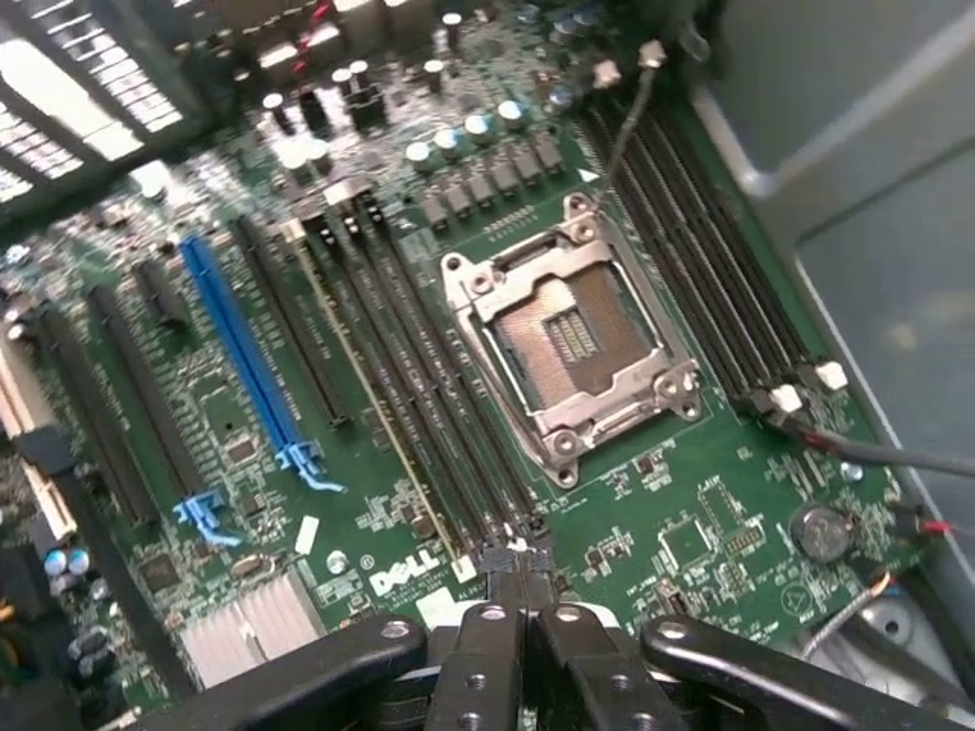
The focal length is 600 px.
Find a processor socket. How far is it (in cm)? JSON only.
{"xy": [567, 328], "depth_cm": 23.8}
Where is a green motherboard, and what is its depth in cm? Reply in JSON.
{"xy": [672, 518], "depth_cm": 23.5}
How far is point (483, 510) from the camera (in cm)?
23.0
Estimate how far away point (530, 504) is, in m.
0.227
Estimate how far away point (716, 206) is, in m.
0.243
